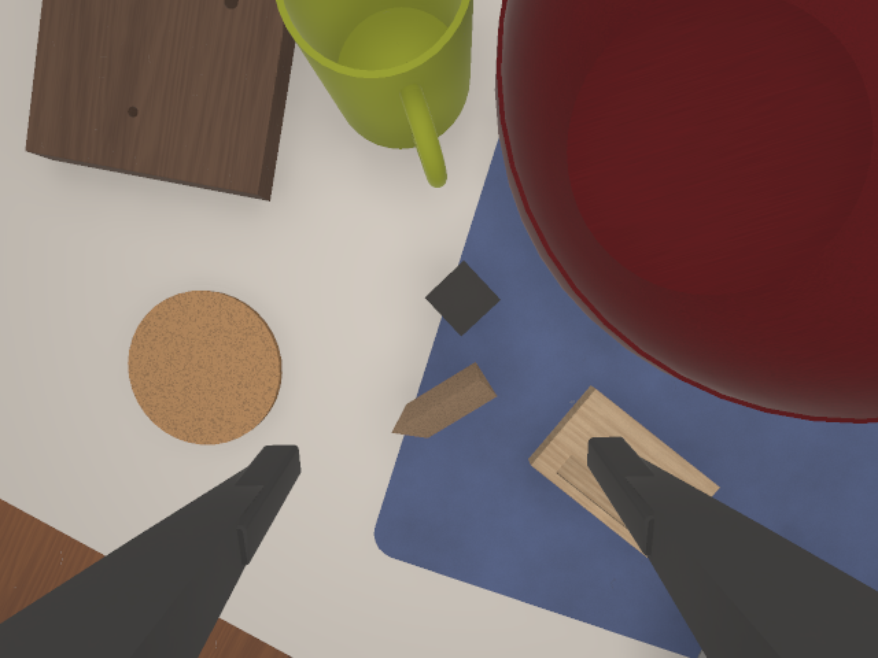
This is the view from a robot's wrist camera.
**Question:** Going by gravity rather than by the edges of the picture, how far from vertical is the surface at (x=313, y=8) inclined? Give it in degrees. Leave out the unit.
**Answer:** 0

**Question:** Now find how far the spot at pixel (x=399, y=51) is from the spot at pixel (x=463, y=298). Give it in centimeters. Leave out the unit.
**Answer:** 14.7

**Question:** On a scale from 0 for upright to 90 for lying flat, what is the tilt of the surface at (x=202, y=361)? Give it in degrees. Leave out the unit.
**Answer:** 90

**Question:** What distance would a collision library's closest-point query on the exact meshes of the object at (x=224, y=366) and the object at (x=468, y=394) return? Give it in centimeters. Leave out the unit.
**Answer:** 7.9

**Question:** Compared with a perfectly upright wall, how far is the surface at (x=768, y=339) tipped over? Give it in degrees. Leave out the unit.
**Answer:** 36

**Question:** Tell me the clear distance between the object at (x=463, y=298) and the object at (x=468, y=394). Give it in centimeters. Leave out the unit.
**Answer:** 2.0

